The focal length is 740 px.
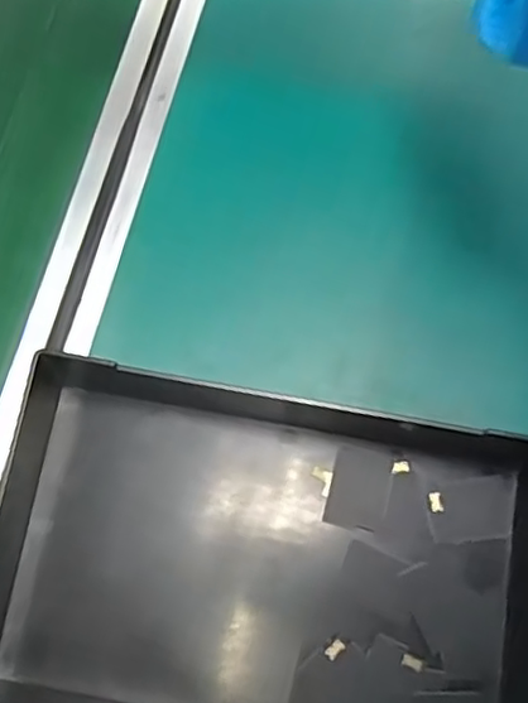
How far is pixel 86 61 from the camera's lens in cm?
47.9

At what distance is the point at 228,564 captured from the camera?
1.197 feet

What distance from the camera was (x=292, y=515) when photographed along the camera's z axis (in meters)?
0.374

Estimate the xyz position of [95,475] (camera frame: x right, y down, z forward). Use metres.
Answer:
(-0.088, 0.066, 0.375)

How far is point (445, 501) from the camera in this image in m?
0.383

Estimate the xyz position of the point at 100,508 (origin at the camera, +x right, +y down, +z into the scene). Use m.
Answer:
(-0.085, 0.082, 0.369)

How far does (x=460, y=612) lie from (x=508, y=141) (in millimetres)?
279

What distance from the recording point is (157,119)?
462 millimetres

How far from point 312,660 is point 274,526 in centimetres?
6.7

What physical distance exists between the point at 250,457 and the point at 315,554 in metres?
0.059

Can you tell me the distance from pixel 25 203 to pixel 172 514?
0.881ft

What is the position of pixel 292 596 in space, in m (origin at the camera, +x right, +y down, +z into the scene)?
(0.014, 0.124, 0.362)

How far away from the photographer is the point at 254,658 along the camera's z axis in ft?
1.146

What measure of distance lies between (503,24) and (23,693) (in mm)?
385

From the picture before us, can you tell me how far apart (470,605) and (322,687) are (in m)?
0.085

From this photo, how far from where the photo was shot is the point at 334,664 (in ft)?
1.152

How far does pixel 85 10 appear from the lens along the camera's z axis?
0.461 meters

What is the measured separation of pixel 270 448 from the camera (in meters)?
0.385
